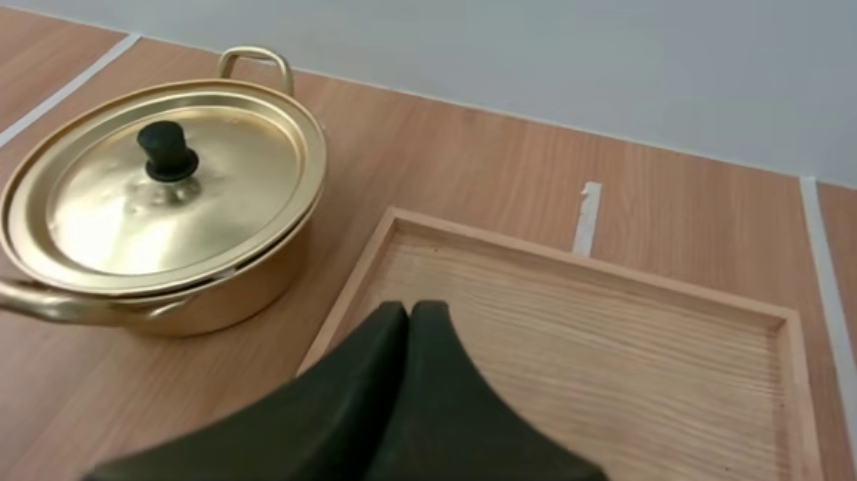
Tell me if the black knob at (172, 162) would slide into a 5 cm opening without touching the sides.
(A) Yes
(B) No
A
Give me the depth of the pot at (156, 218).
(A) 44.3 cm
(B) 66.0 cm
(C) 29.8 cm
C
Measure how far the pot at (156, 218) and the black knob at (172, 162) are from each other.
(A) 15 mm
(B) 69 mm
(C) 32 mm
C
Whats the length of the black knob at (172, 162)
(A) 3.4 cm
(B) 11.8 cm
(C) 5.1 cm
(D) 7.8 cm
A
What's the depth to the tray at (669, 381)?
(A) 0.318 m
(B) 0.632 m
A
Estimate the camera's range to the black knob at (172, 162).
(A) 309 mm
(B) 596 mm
A
